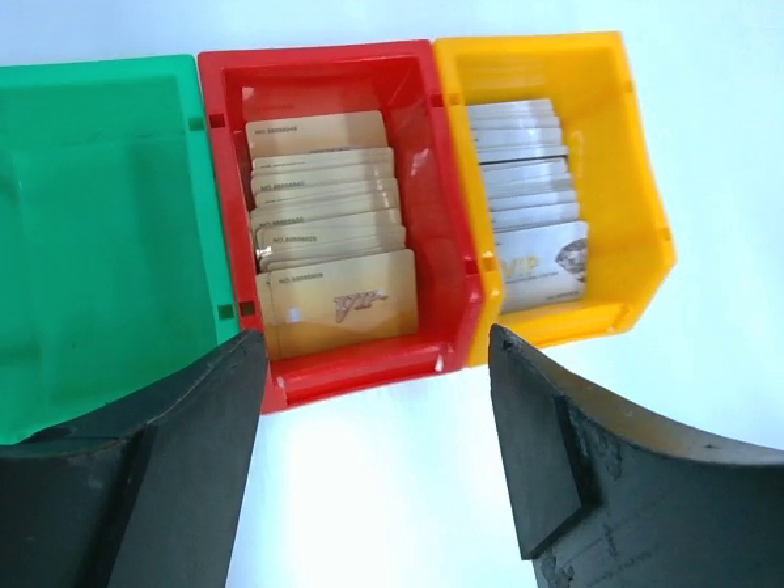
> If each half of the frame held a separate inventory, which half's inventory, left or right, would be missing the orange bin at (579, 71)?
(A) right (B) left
B
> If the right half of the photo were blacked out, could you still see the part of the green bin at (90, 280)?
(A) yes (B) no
A
